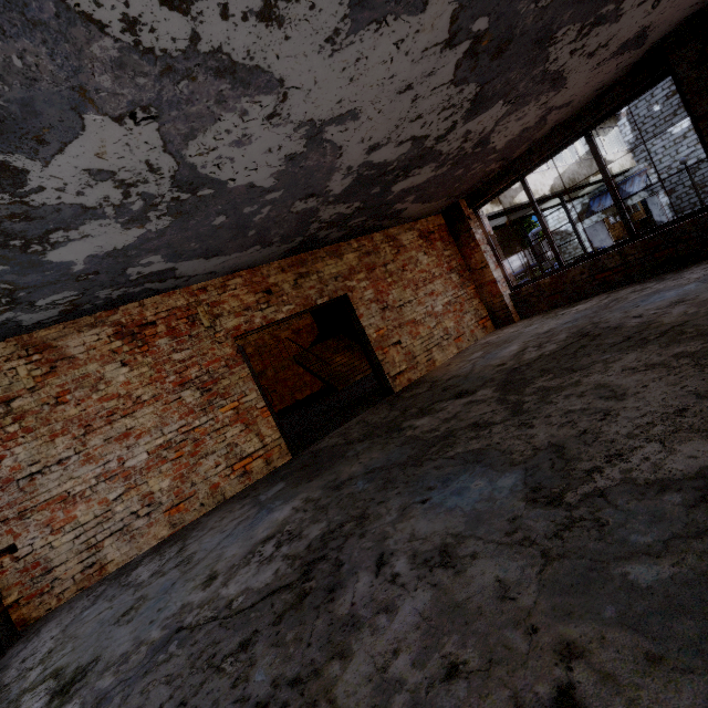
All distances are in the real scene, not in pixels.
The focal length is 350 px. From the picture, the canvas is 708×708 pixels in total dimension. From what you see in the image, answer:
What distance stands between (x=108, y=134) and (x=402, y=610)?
3312 mm

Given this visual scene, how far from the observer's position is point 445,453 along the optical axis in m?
3.25

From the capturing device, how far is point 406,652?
1511 millimetres

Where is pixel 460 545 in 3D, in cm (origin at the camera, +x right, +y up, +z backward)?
(60, -107, -198)

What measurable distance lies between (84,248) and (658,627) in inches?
182

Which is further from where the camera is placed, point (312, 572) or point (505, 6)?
point (505, 6)

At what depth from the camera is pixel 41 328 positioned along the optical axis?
15.0 feet

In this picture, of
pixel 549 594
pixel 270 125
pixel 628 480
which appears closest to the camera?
pixel 549 594

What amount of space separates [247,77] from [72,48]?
0.99 meters

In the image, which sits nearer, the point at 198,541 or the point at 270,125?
the point at 270,125

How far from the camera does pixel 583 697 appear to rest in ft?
3.57

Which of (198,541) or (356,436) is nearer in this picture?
(198,541)

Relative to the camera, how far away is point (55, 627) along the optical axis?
3.57 m

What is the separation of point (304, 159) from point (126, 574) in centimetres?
507

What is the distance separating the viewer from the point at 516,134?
5.88 meters

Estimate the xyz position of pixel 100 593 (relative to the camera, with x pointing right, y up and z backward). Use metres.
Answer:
(-2.81, -2.65, -3.92)

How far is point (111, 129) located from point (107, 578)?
485 cm

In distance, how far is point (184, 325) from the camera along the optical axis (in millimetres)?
5441

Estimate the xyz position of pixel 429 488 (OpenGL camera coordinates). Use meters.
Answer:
(0.59, -1.05, -2.76)

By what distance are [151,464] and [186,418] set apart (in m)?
0.73

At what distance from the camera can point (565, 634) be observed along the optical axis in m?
1.28

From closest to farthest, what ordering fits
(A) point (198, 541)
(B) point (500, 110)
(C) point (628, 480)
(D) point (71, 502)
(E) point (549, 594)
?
(E) point (549, 594) < (C) point (628, 480) < (A) point (198, 541) < (D) point (71, 502) < (B) point (500, 110)

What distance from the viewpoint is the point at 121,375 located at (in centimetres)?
492
